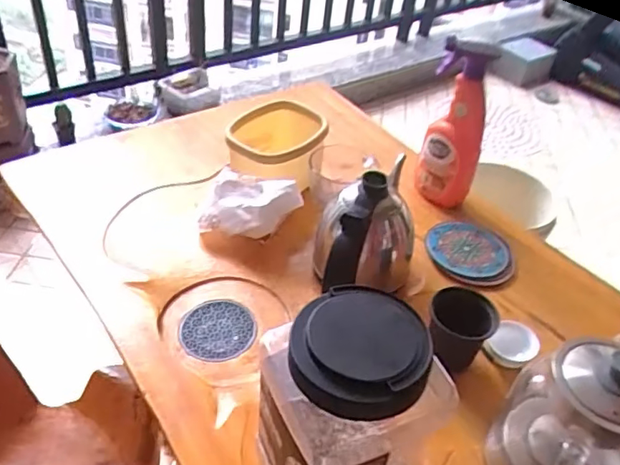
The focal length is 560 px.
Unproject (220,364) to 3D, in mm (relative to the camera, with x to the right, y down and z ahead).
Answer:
(-102, 150, 637)

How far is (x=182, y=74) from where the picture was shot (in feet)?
6.988

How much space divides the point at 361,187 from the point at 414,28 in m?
2.215

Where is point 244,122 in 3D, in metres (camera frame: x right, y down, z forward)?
(-0.097, -0.162, 0.827)

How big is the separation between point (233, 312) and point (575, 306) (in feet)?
1.478

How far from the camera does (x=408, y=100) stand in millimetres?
2511

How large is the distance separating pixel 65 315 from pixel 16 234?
0.350 meters

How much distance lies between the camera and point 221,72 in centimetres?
249.5

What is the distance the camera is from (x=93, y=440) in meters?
0.853

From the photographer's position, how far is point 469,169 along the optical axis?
2.780 ft

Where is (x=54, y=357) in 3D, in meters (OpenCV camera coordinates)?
(-0.741, 0.362, 1.625)

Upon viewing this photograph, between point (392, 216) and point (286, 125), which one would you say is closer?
point (392, 216)

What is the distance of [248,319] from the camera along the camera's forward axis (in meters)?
0.683

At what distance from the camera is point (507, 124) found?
2376mm

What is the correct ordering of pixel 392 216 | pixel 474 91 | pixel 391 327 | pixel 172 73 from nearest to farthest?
pixel 391 327, pixel 392 216, pixel 474 91, pixel 172 73

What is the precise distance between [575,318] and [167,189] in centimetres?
60.1

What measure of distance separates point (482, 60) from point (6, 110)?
1.385 meters

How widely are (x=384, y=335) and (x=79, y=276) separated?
0.476 m

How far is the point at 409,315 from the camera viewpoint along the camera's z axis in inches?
16.37

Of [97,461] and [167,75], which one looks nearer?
[97,461]

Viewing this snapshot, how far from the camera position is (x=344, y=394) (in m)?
0.372

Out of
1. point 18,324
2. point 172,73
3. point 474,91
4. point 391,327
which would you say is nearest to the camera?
point 391,327
